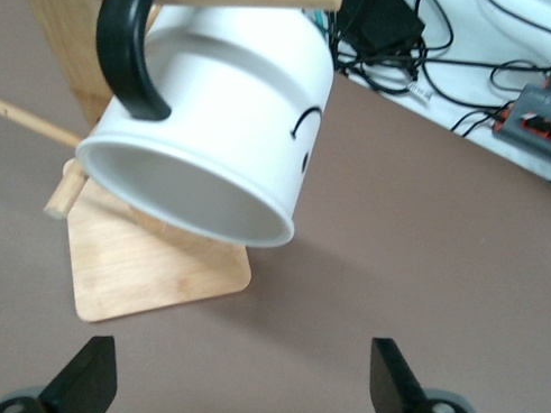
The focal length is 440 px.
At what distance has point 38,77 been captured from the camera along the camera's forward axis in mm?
457

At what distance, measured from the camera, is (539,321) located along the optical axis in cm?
45.8

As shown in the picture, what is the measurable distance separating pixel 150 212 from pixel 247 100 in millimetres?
97

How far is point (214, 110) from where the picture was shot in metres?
0.152

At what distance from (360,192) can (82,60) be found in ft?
1.150

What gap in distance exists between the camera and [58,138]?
28.3 cm

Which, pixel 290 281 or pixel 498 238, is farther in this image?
pixel 498 238

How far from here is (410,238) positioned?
1.525 feet

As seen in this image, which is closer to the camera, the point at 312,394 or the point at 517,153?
the point at 312,394

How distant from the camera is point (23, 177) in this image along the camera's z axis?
42.2 centimetres

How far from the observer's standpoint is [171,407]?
38.0cm

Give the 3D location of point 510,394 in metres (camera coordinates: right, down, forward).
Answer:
(0.230, 0.185, 0.430)

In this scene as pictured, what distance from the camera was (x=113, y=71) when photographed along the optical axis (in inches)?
5.26

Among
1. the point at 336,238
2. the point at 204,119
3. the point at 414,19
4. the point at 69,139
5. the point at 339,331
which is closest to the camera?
the point at 204,119

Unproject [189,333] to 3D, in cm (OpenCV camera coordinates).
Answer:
(-8.0, 11.7, 40.2)

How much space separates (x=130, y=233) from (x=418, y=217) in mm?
299

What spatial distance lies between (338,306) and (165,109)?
0.328 m

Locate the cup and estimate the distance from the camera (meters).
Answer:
[211,126], 0.151 meters
